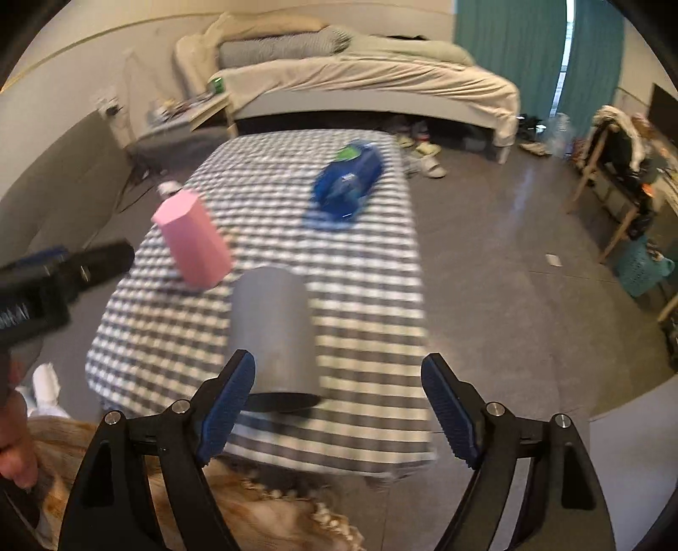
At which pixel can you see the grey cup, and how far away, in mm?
[273,326], 171 mm

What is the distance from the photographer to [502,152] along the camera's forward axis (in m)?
1.378

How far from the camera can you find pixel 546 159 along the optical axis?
162.1 centimetres

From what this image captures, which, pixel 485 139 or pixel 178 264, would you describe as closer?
pixel 178 264

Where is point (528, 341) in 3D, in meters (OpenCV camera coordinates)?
(0.677, 0.202, 0.734)

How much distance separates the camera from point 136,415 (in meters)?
0.182

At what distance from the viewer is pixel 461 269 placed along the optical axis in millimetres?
924

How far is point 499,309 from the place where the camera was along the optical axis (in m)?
0.817

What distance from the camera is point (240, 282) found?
0.202 m

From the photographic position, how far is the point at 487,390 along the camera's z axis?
65.9cm

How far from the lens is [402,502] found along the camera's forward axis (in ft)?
1.639

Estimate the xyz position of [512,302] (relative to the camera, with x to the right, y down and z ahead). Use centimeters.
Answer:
(65.5, 6.7, 82.8)

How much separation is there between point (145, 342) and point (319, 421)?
0.211m

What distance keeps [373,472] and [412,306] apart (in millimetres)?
159

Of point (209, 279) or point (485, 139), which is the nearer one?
point (209, 279)

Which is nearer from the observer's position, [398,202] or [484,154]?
[398,202]

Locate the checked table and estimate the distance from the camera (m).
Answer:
(372, 321), 0.242 m

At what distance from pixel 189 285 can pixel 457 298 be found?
2.728ft

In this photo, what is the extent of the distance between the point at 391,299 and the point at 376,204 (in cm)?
15.1
